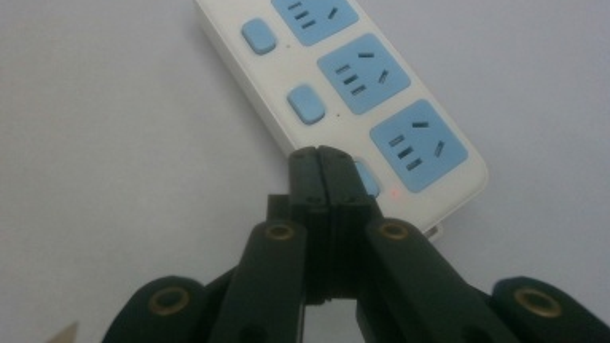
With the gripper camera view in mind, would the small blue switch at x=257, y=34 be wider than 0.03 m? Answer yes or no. no
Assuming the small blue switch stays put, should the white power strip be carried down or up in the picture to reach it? up
